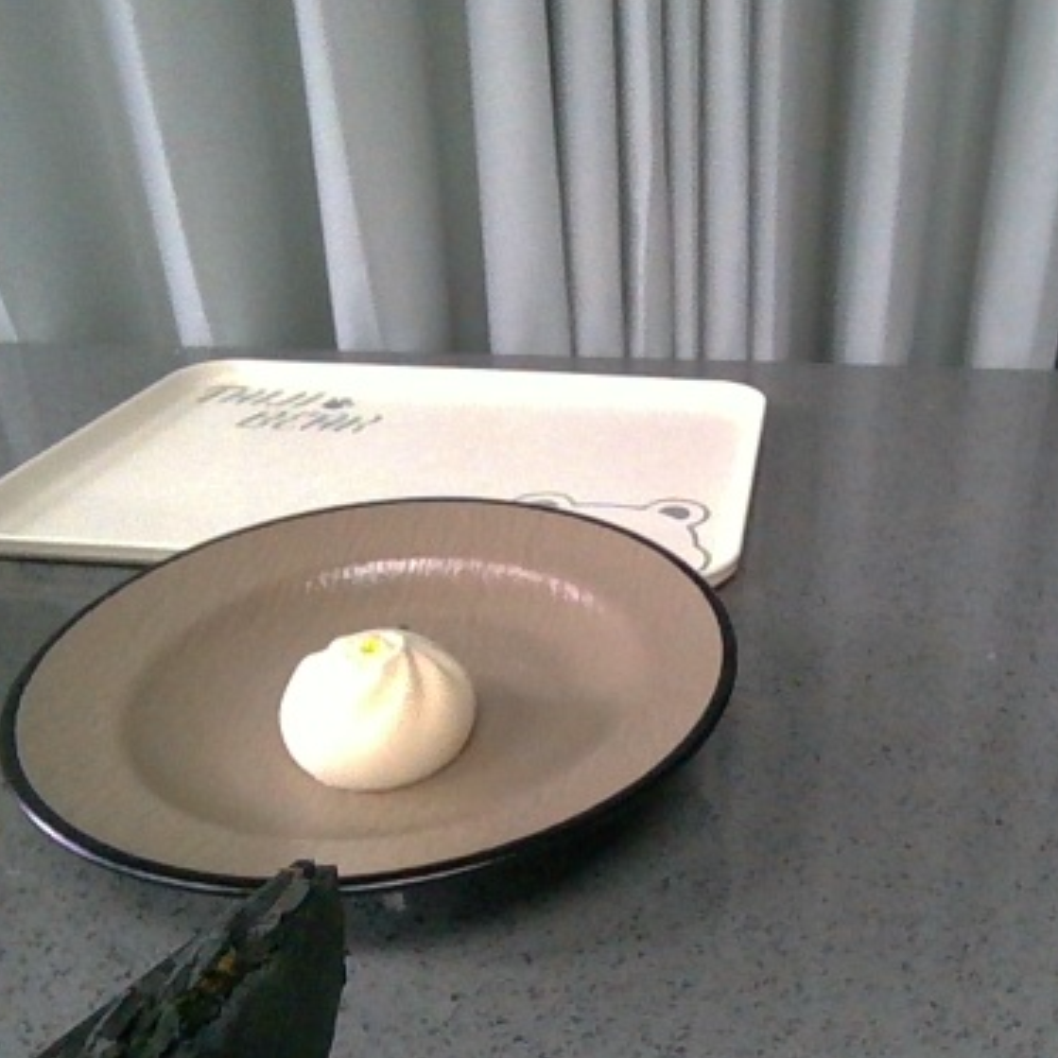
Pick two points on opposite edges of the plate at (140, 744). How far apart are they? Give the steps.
Physical size ≈ 21.5 cm
Opposite edges: (1, 726), (733, 665)
Size in the image = √((733 - 1)² + (726 - 665)²) = 735 px
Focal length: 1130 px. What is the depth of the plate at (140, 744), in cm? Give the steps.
Depth = focal length · physical size / size in the image = 1130 · 21.5 / 735 = 33.1 cm
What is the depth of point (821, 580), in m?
0.506
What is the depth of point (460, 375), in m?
0.710
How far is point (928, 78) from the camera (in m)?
0.689
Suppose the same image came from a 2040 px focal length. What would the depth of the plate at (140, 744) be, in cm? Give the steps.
Depth = focal length · physical size / size in the image = 2040 · 21.5 / 735 = 59.7 cm
